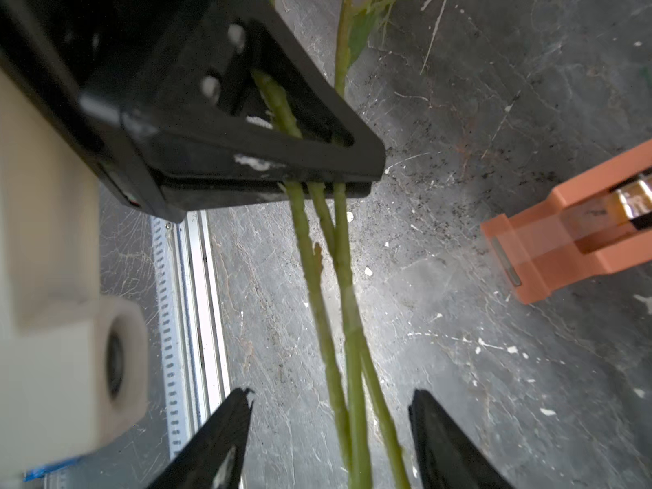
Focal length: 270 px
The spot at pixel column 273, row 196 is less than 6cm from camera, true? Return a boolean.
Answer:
false
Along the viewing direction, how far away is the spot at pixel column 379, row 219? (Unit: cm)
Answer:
I'd estimate 23.6cm.
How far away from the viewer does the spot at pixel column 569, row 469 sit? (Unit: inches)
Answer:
It's 6.2in away.
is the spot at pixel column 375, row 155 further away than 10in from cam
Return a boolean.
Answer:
false
